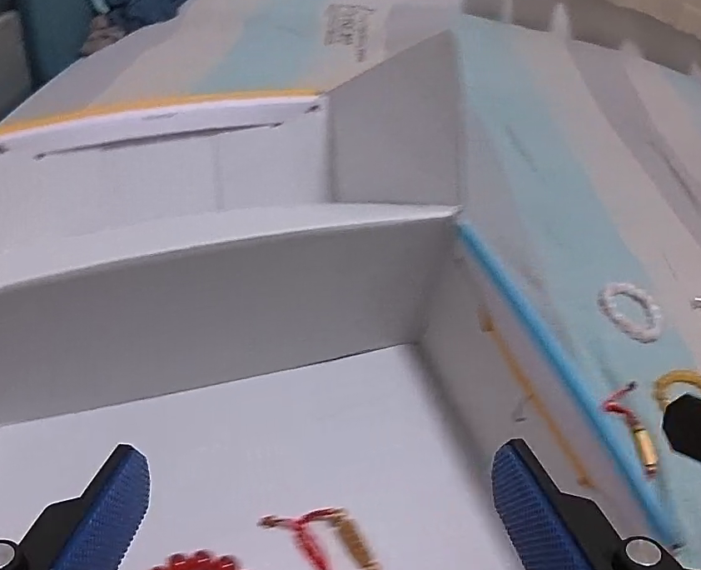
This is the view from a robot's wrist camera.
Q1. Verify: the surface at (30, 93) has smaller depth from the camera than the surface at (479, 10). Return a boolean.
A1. true

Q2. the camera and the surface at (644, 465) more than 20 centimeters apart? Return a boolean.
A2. true

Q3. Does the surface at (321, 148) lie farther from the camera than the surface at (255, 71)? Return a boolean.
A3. false

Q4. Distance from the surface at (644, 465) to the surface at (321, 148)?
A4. The surface at (644, 465) lies at a distance from the surface at (321, 148) of about 41.0 centimeters.

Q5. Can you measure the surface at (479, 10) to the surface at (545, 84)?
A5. Going straight from the surface at (479, 10) to the surface at (545, 84) covers 39.9 centimeters.

